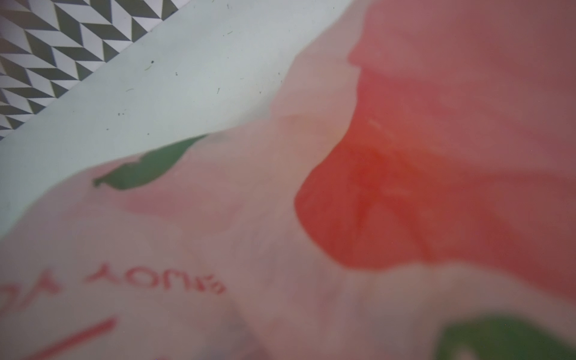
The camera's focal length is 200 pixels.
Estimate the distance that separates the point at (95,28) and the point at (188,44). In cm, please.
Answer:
12.0 cm
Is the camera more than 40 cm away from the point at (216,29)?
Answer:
No
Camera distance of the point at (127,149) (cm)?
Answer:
18.5 cm
